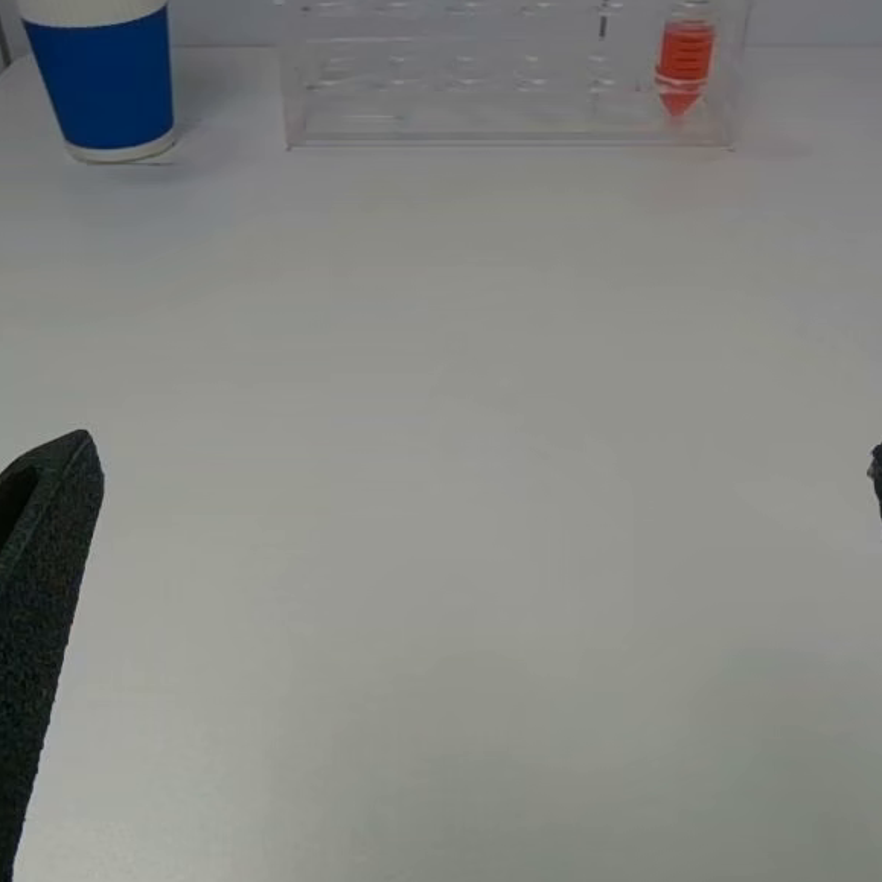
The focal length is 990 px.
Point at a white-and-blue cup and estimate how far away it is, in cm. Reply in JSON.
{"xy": [93, 11], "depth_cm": 46.2}
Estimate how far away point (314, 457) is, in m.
0.327
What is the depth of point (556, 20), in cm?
53.4
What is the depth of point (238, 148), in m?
0.530
